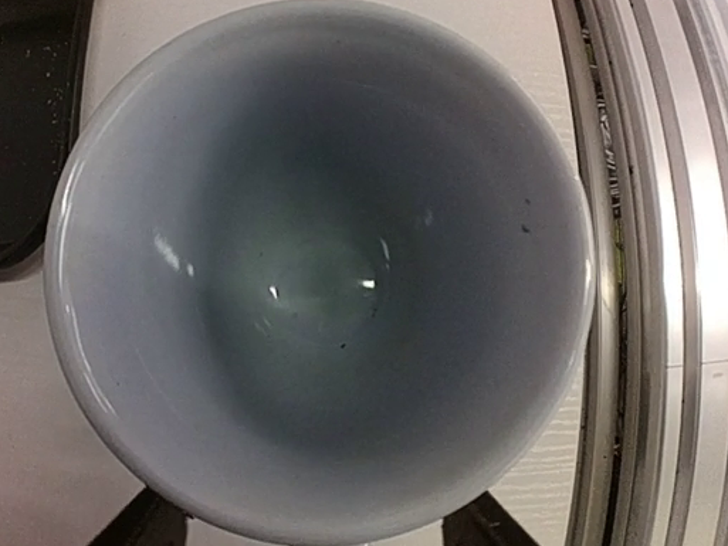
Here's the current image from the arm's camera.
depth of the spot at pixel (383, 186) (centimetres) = 11.0
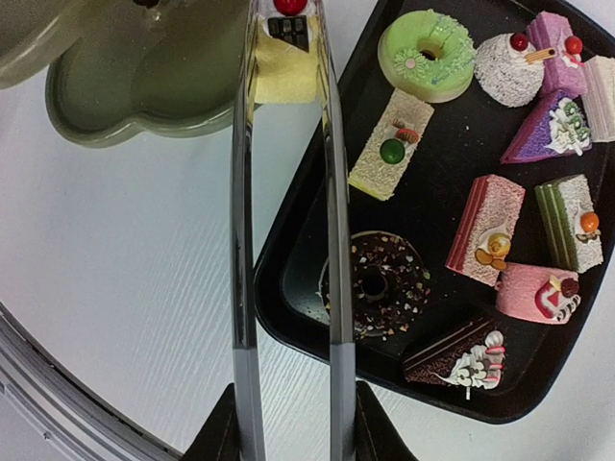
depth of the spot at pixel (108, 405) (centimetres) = 25.5
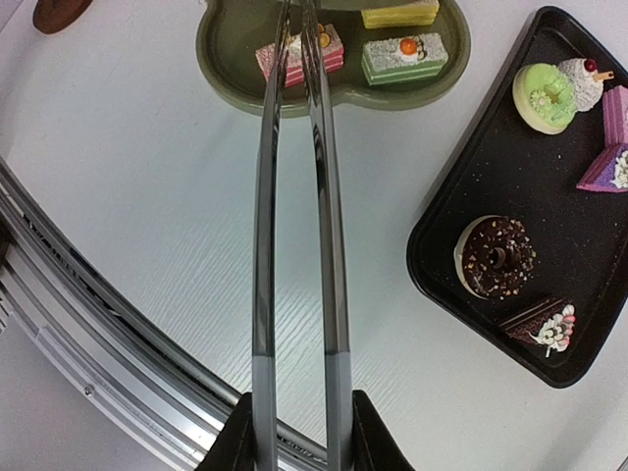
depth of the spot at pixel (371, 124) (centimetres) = 26.8
